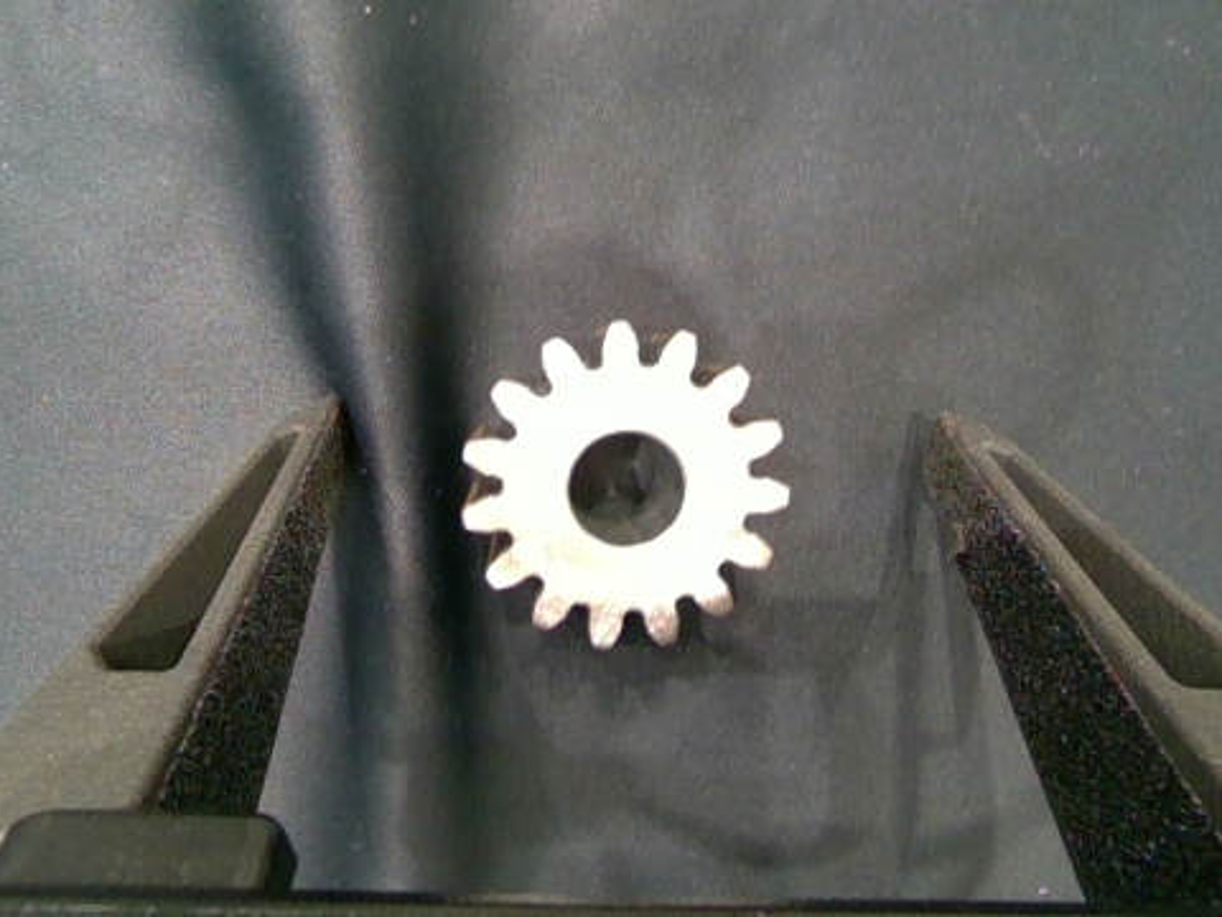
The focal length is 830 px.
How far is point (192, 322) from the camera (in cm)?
12.4
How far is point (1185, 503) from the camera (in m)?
0.137
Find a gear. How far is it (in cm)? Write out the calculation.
Position in the image: (630, 403)
Endpoints: (611, 325), (634, 609)
Size in the image = sqrt((634 - 611)**2 + (609 - 325)**2) = 285 px
True size ~ 3.7 cm
Depth = focal length * true size / size in the image = 830 * 3.7 / 285 = 10.8 cm
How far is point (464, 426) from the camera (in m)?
0.128
